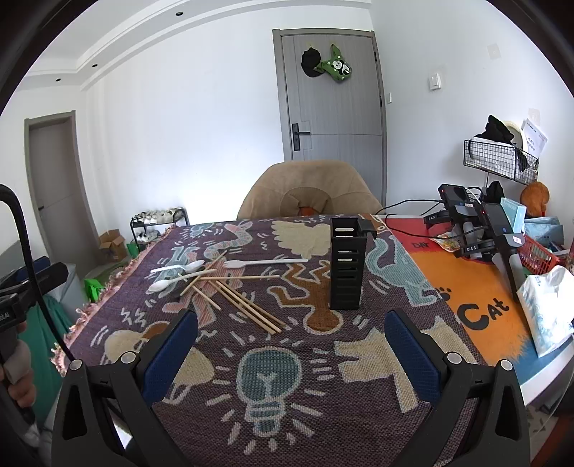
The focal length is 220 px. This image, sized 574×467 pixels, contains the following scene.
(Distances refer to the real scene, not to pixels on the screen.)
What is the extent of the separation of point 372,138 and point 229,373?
1924mm

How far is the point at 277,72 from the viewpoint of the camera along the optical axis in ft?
4.56

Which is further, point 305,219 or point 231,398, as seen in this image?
point 305,219

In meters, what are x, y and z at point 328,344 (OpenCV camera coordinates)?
(0.049, 0.126, 0.265)

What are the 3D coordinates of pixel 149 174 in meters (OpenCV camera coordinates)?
(-1.433, -0.738, 1.835)

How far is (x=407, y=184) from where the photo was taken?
53.37 inches

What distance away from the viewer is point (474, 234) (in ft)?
1.27

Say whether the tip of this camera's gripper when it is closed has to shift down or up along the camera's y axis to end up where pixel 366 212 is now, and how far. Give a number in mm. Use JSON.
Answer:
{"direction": "up", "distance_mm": 158}

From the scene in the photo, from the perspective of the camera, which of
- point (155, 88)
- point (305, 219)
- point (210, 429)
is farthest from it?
point (155, 88)

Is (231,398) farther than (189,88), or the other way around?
(189,88)

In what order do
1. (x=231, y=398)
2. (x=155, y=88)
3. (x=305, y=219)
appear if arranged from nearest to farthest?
(x=231, y=398)
(x=305, y=219)
(x=155, y=88)

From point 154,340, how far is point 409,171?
5.254ft

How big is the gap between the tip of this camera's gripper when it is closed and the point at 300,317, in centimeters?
20.3

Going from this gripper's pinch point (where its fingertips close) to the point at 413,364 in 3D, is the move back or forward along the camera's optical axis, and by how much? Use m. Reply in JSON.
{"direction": "back", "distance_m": 0.056}

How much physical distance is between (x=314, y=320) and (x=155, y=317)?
27.7 cm

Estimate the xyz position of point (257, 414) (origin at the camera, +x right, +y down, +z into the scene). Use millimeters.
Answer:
(-36, 178, 185)

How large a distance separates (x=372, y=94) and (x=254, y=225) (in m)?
1.64

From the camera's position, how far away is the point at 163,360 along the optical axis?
0.228 feet

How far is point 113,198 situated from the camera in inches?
76.98

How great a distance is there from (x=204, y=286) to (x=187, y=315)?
13.14 inches

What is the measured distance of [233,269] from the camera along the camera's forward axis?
0.46m

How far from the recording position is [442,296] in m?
0.32

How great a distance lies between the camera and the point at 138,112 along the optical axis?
1.52m

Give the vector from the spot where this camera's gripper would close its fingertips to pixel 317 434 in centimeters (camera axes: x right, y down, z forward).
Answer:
(2.6, 14.6, 2.9)

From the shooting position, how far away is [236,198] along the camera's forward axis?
194.2 centimetres

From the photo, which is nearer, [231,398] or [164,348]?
[164,348]

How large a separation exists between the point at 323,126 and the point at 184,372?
1.84 meters
